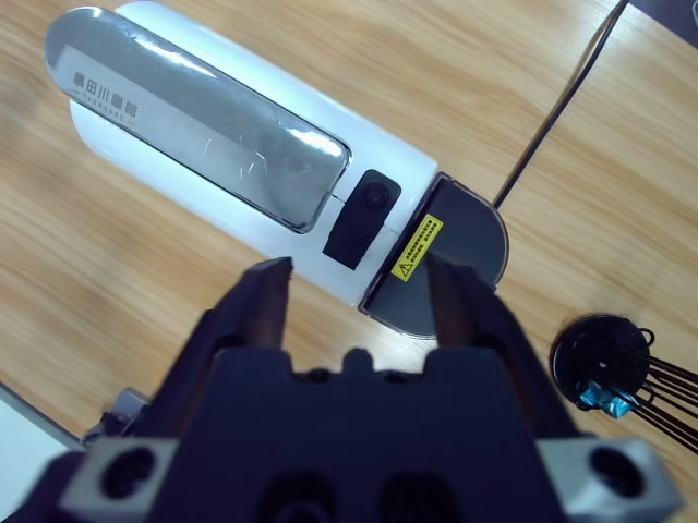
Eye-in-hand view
Question: How far does the camera sit from the black button at (365, 213), in cm? Number only.
Answer: 15.9

Question: Order the surface at (544, 117) and the machine at (219, 143) by distance to the camera: which is closest?
Answer: machine at (219, 143)

Question: The surface at (418, 270) or the surface at (24, 425): which one is nearer the camera?
Answer: surface at (418, 270)

Question: Please verify whether the lens is less than 14 cm from the surface at (453, 45).
Answer: No.

Question: Can you measure the surface at (418, 270) to the black button at (365, 213), in cm? Number only.
Answer: 7.0

